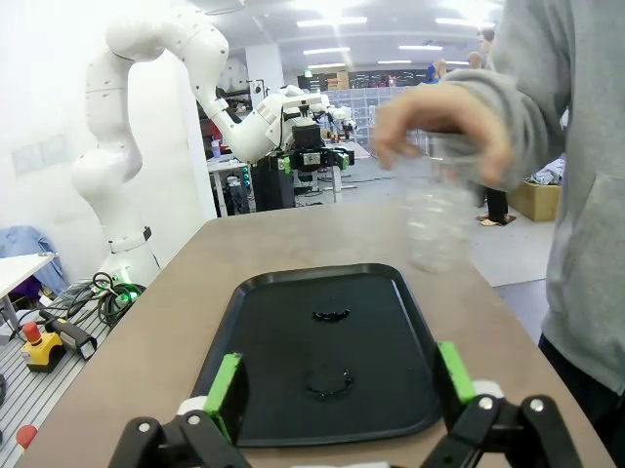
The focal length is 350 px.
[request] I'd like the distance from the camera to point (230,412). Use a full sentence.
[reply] Point (230,412) is at a depth of 0.11 m.
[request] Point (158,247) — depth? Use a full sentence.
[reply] The distance between the lens and point (158,247) is 1.89 m.
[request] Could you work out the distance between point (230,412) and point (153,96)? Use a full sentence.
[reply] A straight line from point (230,412) to point (153,96) would be 1.86 m long.
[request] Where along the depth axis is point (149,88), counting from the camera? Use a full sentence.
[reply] Seen from the camera, point (149,88) lies at a depth of 1.55 m.
